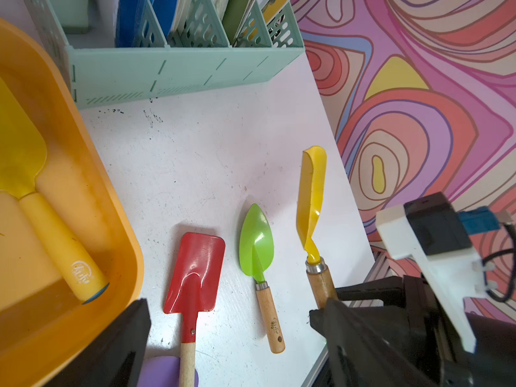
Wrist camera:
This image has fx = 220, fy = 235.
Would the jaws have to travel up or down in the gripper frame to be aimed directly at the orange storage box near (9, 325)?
Down.
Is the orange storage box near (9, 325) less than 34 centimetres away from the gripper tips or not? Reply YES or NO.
YES.
